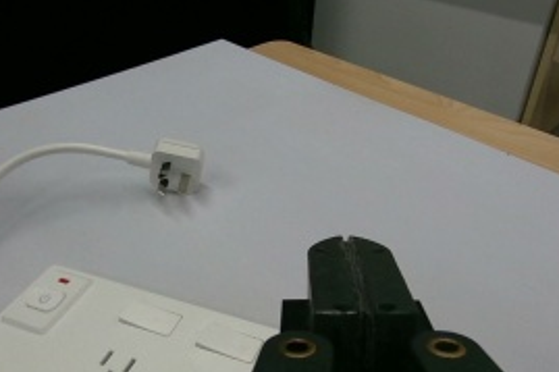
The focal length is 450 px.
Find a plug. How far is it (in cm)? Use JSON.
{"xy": [177, 156], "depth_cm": 31.7}
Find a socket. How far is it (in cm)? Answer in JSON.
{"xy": [98, 350], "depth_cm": 21.1}
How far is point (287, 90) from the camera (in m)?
0.47
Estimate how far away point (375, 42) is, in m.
1.53
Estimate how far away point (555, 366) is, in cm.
22.5
